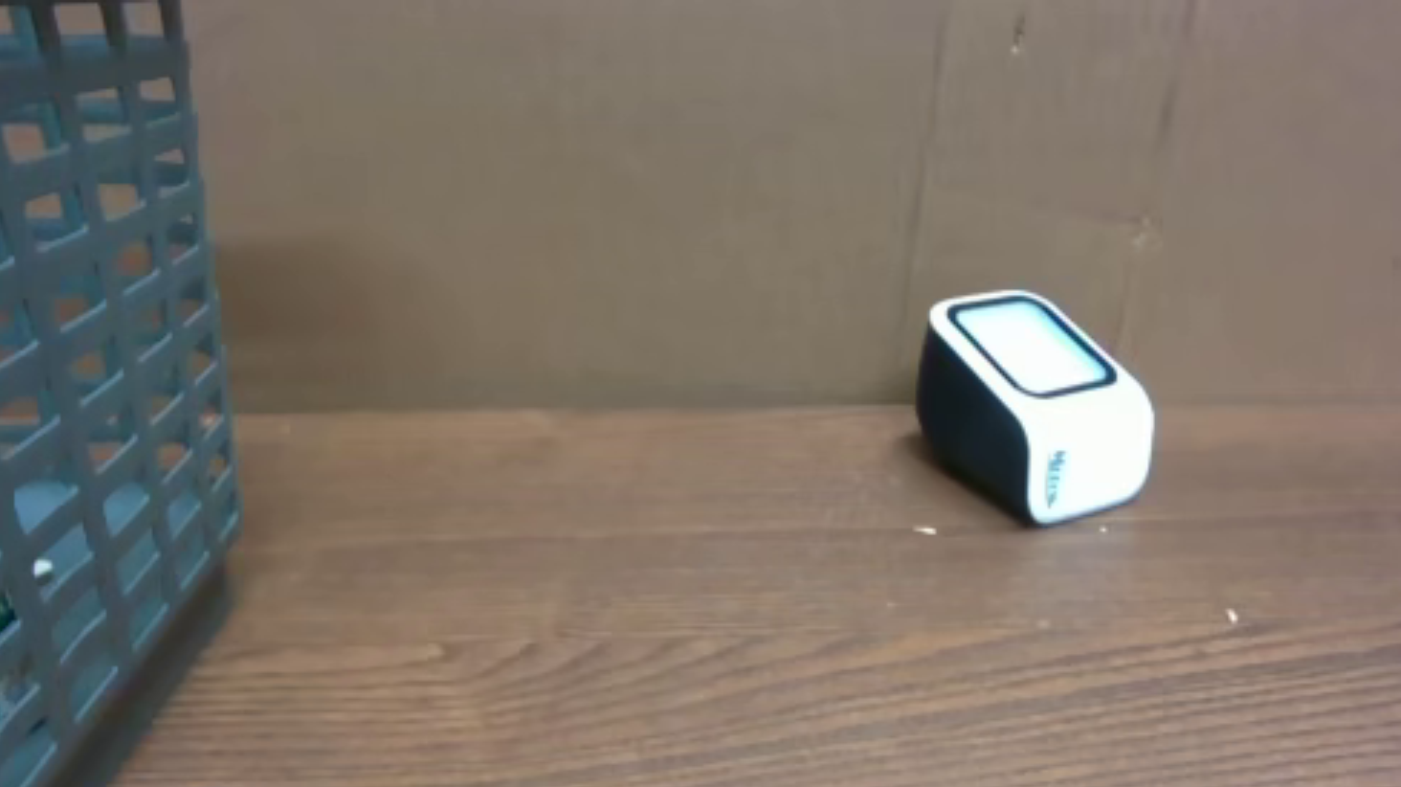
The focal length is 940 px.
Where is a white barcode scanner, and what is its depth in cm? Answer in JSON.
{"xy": [1037, 417], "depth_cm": 46.8}
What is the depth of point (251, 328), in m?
0.596
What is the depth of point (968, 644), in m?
0.404
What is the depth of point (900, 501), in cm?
51.4
